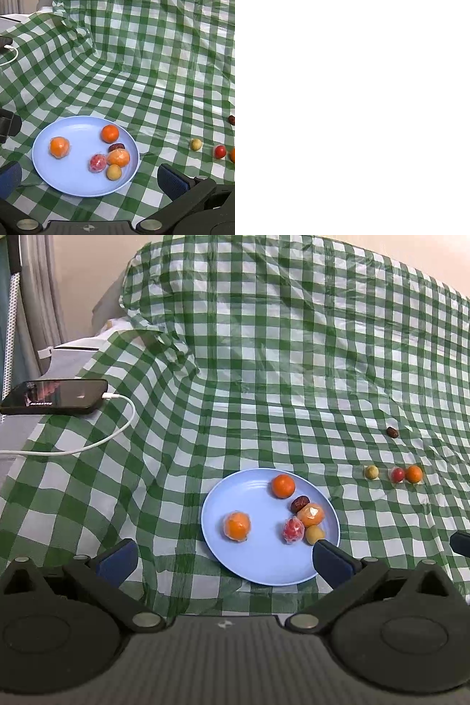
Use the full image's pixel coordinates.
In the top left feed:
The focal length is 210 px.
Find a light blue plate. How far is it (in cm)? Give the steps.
Position in the image: (68, 179)
Edges: (31, 156), (139, 156)
Size in pixels = 139 − 31 = 108 px
Real size ≈ 19.8 cm
Distance = focal length × real size / size in pixels = 210 × 19.8 / 108 = 38.5 cm
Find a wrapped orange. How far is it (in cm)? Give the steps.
Position in the image: (59, 146)
Edges: (59, 136), (59, 158)
Size in pixels = 158 − 136 = 22 px
Real size ≈ 4.1 cm
Distance = focal length × real size / size in pixels = 210 × 4.1 / 22 = 39.1 cm
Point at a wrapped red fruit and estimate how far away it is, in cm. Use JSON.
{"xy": [97, 163], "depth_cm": 35.7}
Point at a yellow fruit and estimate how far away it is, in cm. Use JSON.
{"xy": [196, 144], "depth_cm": 41.3}
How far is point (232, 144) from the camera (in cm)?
42.5
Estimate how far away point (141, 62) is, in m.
0.650
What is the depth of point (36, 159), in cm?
36.0
